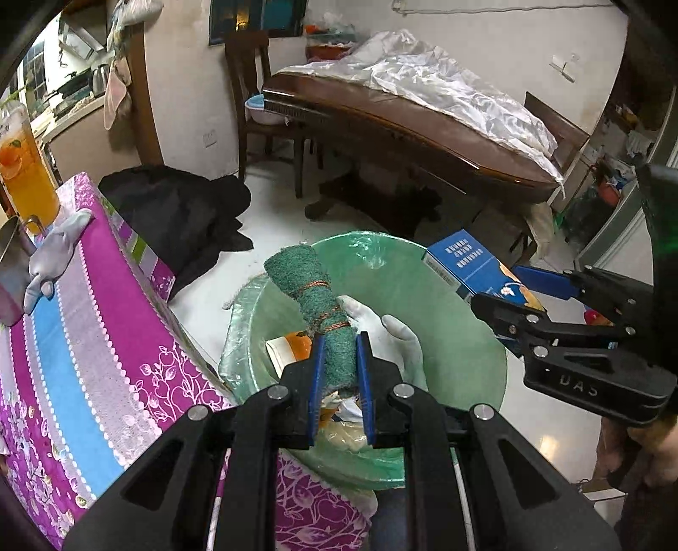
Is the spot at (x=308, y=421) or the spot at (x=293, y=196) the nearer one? spot at (x=308, y=421)
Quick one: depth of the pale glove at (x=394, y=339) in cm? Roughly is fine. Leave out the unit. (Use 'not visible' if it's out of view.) 32
